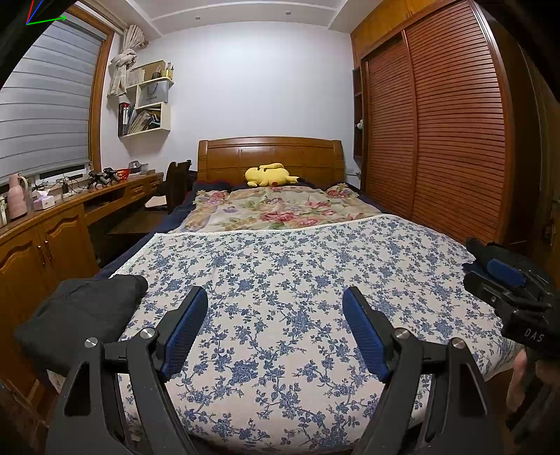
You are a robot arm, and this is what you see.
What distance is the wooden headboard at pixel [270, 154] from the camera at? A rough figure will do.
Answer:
It's 6 feet away.
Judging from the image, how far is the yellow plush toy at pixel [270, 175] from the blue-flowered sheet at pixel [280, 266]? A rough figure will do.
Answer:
Straight line: 4 feet.
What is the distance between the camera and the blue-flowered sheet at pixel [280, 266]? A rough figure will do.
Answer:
I'd estimate 2 feet.
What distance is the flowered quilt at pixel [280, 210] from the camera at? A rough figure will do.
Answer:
Maybe 4 feet.
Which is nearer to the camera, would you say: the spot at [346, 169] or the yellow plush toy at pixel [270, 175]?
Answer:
The yellow plush toy at pixel [270, 175] is closer.
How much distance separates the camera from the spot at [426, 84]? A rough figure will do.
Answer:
That's 3 feet.
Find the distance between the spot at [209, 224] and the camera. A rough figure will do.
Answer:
The depth is 4 feet.
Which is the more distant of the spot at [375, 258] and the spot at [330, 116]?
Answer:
The spot at [330, 116] is the farther one.
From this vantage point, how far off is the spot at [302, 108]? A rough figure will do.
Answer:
Somewhere near 6 feet.
